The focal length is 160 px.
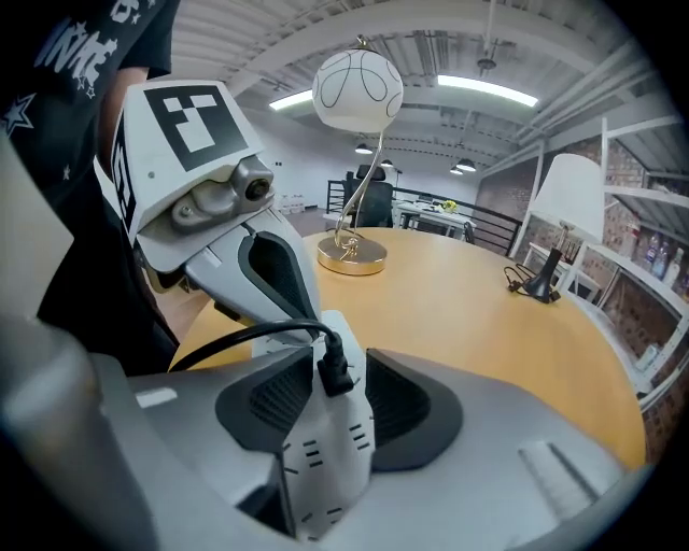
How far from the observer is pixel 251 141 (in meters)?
0.102

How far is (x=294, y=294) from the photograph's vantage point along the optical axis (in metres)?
0.130

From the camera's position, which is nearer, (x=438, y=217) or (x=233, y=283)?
(x=233, y=283)

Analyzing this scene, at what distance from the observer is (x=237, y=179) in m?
0.099

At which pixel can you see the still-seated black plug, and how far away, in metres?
(333,372), 0.089 metres

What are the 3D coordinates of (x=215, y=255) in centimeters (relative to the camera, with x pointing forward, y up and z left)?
(9.8, 1.1, 9.0)

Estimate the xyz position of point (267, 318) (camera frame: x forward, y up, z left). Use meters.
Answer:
(0.109, -0.034, 0.054)

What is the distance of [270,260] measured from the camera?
0.441ft

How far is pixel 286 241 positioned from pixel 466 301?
29.2 centimetres

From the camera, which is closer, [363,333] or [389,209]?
[363,333]

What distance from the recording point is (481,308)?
0.223 metres

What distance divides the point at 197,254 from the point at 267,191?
71mm

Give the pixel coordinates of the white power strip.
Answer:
(320,474)

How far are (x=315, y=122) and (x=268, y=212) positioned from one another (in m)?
5.567

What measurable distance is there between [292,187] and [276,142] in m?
1.270

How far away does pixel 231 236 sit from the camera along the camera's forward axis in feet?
0.354

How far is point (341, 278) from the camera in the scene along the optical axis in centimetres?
27.7

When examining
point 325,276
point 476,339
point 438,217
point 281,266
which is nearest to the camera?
point 281,266

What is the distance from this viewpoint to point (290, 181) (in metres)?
4.009
